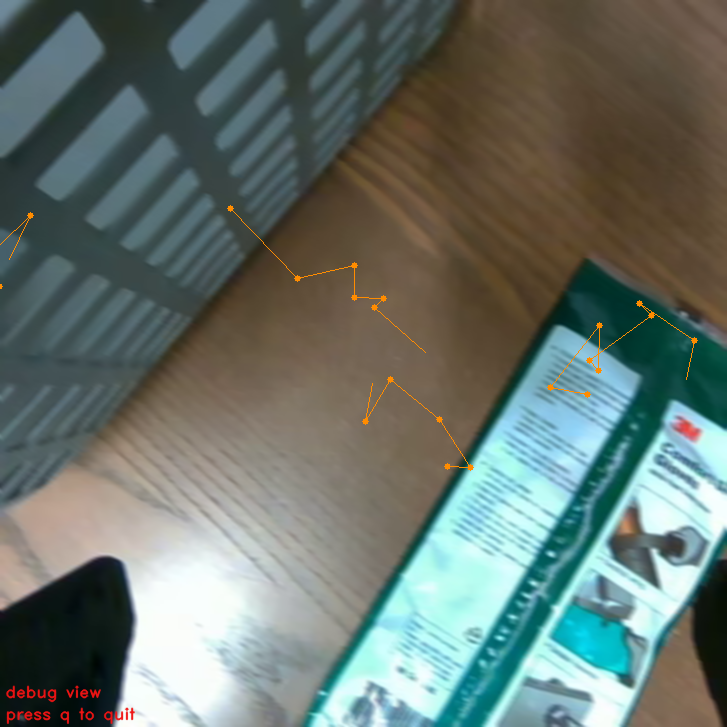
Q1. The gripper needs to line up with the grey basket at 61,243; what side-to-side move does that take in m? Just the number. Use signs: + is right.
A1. -0.074

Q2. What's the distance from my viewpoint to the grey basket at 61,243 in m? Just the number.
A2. 0.141

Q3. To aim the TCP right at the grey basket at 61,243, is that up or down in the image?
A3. up

